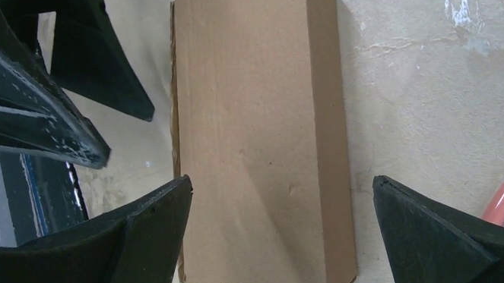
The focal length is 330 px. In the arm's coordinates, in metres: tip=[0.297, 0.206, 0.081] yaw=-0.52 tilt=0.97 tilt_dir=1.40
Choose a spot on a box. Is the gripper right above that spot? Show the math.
Box: pixel (261, 146)
Going straight down, the gripper lands at: (299, 171)
Offset right in the picture ≈ -0.022 m
Offset up in the picture ≈ 0.013 m
Picture right, in the arm's axes = (cos(yaw), sin(yaw)) = (cos(-0.52), sin(-0.52)) = (0.868, -0.497)
Picture up, in the arm's axes = (-sin(yaw), cos(yaw)) = (0.497, 0.868)
Move = offset right × picture right + offset up × picture up = -0.022 × (0.868, -0.497) + 0.013 × (0.497, 0.868) = (-0.013, 0.022) m
New position = tip + move = (0.297, 0.206) + (-0.013, 0.022) = (0.284, 0.228) m
Length of the move = √((-0.013)² + 0.022²) = 0.026 m
Lined up (within 0.02 m)? 0.026 ≥ 0.02, so no
